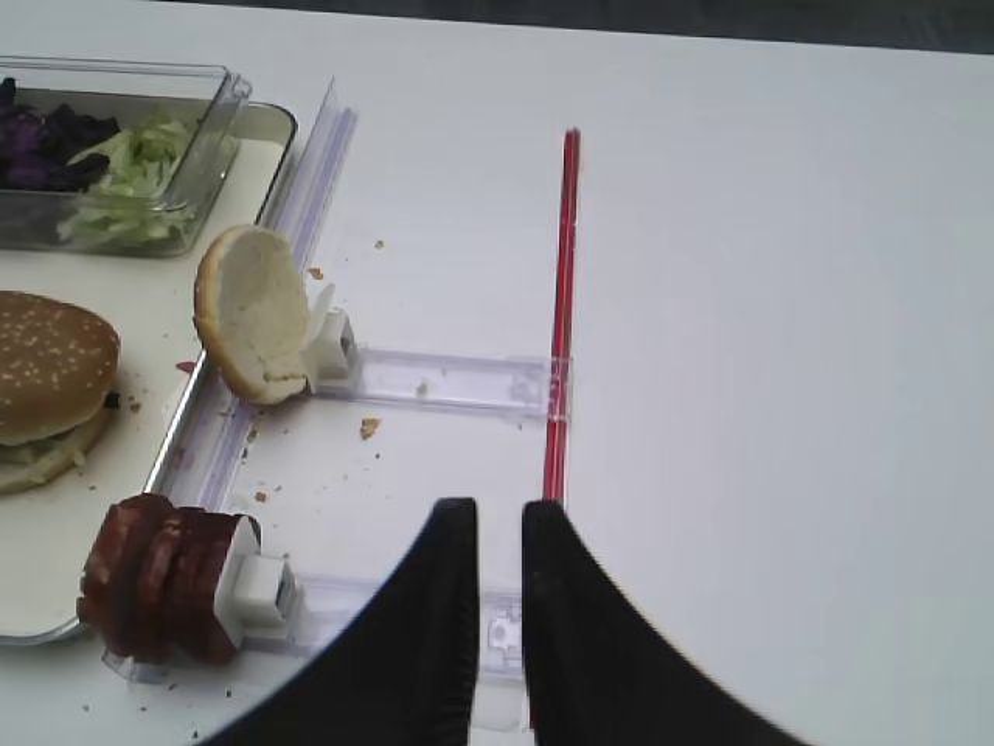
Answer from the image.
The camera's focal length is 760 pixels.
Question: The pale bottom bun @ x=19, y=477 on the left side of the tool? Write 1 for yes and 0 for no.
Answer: 1

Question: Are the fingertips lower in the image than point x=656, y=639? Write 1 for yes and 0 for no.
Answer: 0.

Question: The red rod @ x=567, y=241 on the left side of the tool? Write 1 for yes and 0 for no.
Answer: 0

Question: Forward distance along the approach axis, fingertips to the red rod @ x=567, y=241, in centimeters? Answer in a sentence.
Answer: The remaining forward travel before the fingers are even with the red rod @ x=567, y=241 is 37.4 cm.

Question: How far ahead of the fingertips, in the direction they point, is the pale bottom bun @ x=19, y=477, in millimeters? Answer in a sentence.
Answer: Looking down the gripper's axis, the fingertips are behind the pale bottom bun @ x=19, y=477 by 209 mm.

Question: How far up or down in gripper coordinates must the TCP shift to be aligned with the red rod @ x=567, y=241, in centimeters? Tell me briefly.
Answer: The gripper should go 3.9 cm down.

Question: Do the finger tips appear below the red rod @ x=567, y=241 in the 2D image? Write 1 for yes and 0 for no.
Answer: 1.

